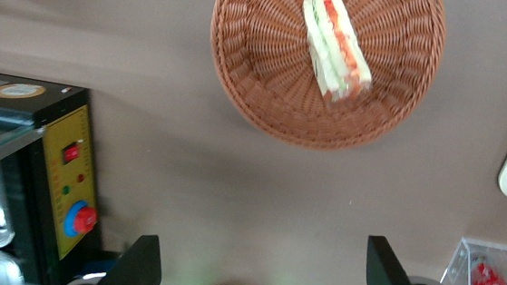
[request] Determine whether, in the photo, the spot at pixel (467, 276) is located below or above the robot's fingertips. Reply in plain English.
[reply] In the photo, the spot at pixel (467, 276) is below the robot's fingertips.
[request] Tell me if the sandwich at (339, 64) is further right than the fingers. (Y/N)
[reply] Y
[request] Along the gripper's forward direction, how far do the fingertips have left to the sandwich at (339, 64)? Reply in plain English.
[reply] The axial distance from the jaws to the sandwich at (339, 64) is 24.1 centimetres.
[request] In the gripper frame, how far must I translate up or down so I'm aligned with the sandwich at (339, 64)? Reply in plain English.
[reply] The gripper's vertical error to the sandwich at (339, 64), expressed in its own frame, is 8.3 centimetres up.
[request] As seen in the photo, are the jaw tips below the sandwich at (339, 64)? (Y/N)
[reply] Y.
